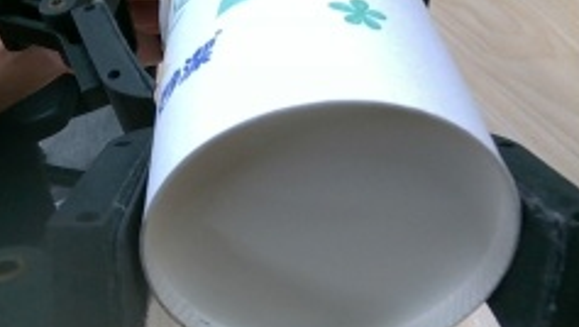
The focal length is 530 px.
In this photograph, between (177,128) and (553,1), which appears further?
(553,1)

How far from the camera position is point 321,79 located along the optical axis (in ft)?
0.186

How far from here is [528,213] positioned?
2.81 inches

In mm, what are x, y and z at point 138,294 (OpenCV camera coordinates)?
(-20, 17, 69)

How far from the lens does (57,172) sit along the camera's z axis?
1340mm

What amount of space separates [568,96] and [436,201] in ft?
0.817

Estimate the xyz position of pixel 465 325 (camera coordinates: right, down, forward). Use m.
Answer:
(0.068, 0.063, 0.215)

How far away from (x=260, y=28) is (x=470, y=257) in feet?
0.133

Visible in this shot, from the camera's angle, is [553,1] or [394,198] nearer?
[394,198]

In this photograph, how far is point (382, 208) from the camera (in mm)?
65

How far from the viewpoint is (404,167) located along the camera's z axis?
61mm

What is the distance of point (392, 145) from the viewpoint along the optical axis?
0.059 m

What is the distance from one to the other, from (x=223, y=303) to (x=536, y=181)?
0.151ft

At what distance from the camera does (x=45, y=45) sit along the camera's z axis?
0.143 meters

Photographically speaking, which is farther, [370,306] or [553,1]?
[553,1]

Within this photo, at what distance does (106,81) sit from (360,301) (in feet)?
0.239

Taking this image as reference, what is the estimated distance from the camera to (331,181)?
6.2 centimetres

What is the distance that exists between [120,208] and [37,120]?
14.50 inches

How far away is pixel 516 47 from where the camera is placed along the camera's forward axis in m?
0.315

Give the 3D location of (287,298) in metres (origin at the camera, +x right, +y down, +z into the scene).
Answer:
(0.000, 0.018, 0.073)
